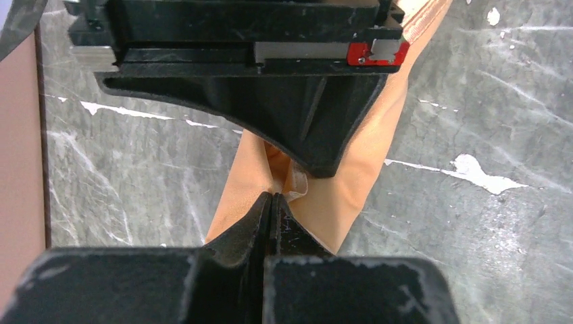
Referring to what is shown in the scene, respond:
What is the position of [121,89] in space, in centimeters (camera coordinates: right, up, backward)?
(-5.3, 2.4, -9.4)

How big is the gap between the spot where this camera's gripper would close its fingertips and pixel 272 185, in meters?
0.01

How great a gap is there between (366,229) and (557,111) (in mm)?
114

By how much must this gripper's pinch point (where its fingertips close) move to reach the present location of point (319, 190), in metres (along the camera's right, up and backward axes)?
(0.026, 0.002, -0.022)

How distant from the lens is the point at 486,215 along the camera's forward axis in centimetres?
15.7

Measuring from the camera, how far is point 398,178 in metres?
0.17

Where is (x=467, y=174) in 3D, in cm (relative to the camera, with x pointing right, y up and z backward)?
(10.0, -0.6, -15.9)

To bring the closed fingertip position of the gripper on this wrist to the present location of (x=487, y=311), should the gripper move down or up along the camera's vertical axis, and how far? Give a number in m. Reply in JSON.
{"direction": "down", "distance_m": 0.064}

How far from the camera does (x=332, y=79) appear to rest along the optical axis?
0.12 meters

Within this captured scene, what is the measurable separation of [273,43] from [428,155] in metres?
0.12

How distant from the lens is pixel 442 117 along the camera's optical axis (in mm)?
162

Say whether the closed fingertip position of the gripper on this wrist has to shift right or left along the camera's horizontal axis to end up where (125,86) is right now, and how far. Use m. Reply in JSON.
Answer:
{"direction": "left", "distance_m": 0.046}

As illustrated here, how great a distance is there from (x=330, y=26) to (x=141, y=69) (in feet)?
0.19

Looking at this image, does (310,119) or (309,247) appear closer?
(309,247)

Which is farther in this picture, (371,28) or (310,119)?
(310,119)

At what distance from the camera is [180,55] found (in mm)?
87

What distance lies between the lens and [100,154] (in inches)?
9.89

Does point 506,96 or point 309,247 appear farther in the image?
point 506,96

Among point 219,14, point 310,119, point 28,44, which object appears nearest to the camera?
point 219,14

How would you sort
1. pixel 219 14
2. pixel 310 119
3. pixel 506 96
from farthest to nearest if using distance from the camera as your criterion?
pixel 506 96
pixel 310 119
pixel 219 14

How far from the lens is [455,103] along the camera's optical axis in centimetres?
15.9

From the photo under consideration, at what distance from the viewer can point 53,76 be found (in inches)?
10.44

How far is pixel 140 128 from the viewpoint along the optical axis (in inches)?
9.24

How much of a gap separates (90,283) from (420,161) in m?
0.17

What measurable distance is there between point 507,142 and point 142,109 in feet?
0.81

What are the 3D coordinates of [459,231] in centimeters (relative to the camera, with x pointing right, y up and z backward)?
(9.7, -3.8, -16.2)

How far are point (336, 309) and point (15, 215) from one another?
0.32m
